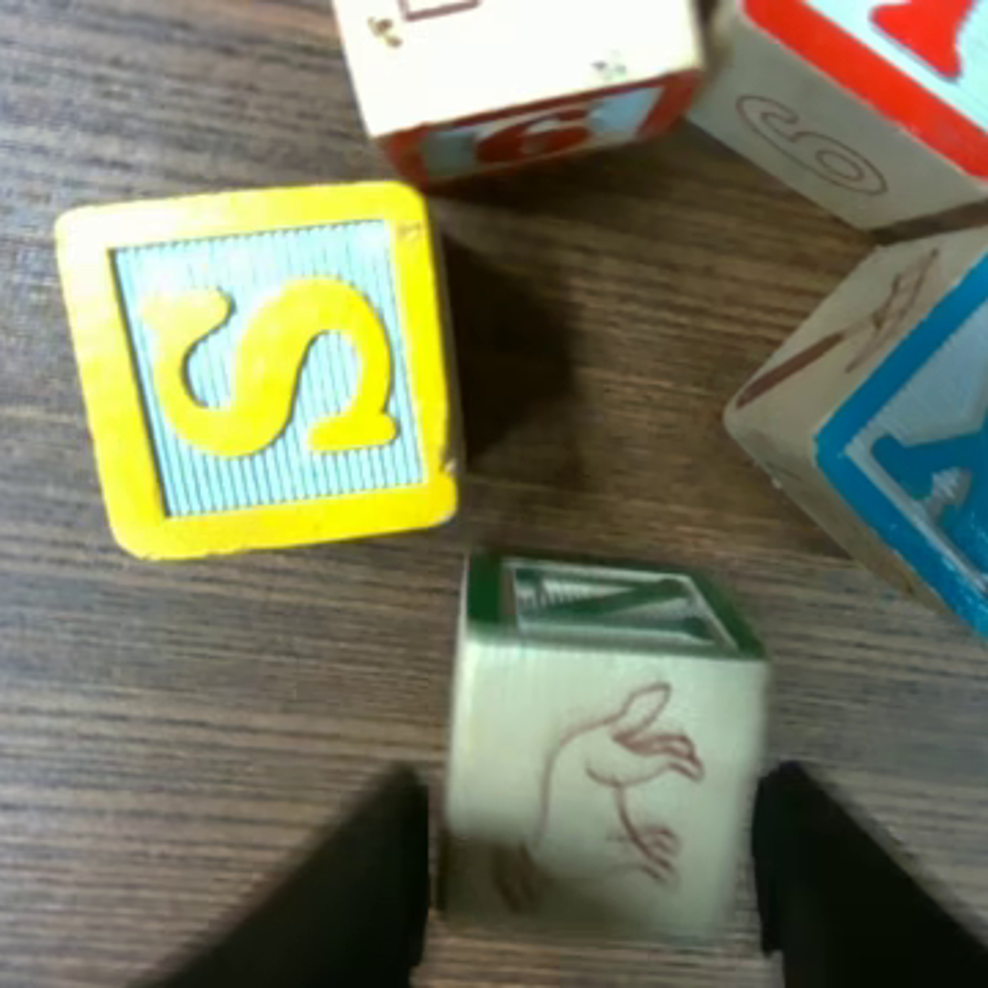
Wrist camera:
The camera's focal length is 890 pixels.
- Pushing the white digit cube @ (503, 83) in a straight line until it touches the blue-faced cube @ (961, 421): which way does the white digit cube @ (503, 83) travel in the camera's view, right or left?
- right
- If you widened the canvas to add room next to the blue-faced cube @ (961, 421) on the side away from the white digit cube @ (503, 83), which edge would you extend, left or right?
- right
